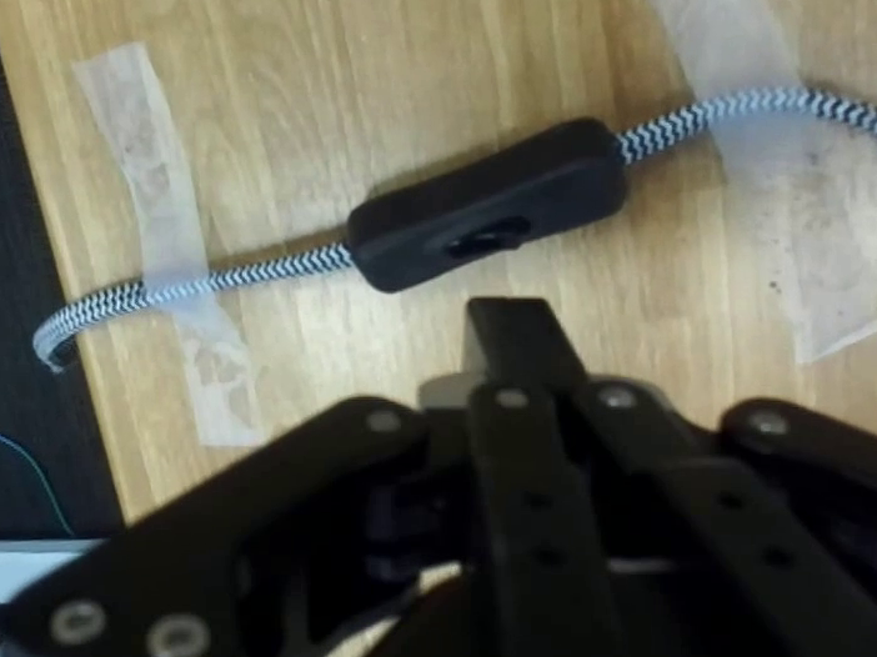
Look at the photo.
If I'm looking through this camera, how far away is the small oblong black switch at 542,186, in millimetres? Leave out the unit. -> 181
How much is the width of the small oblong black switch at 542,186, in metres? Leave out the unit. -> 0.019
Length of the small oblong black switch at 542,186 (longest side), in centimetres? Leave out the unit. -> 5.8
